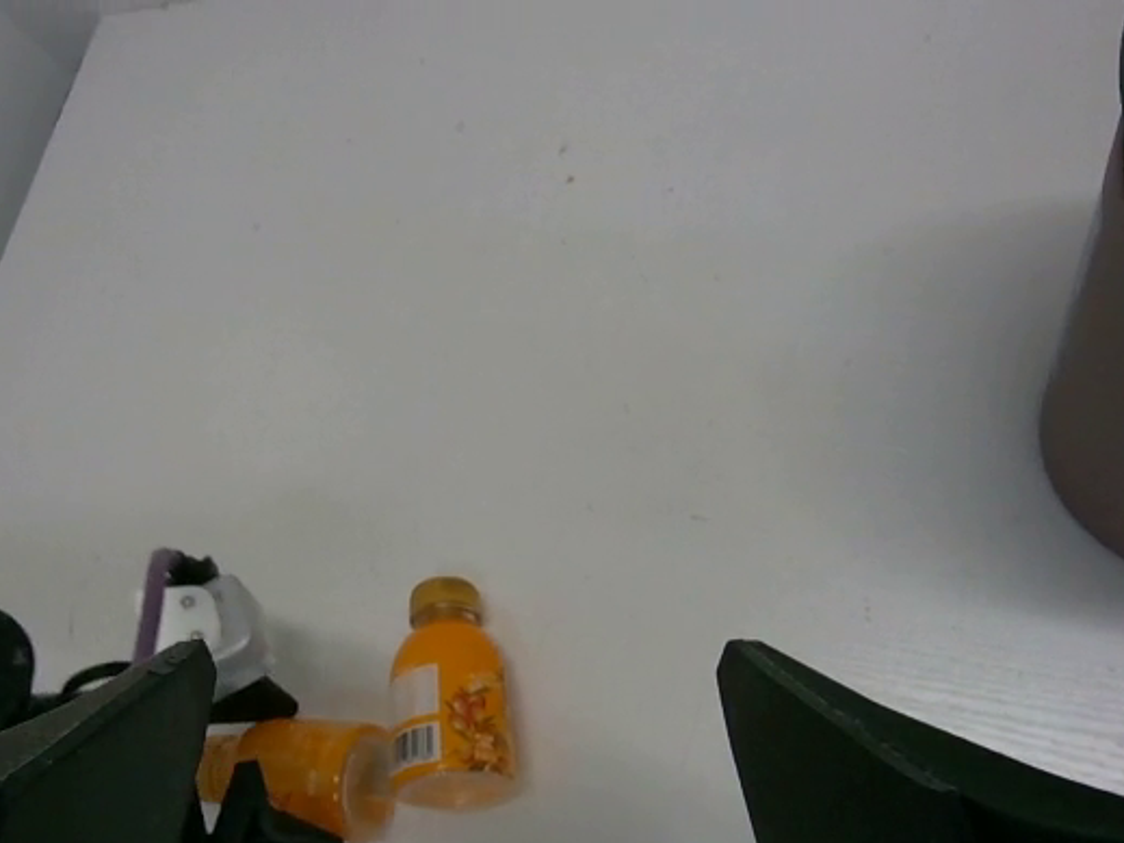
Input: Depth reading at the bottle at column 451, row 737?
Output: About 408 millimeters.
Input: Sanity check: how long is the bottle at column 451, row 737 really?
Output: About 122 millimeters.
Input: In the real world, how wide is the bottle at column 451, row 737?
Output: About 57 millimeters.
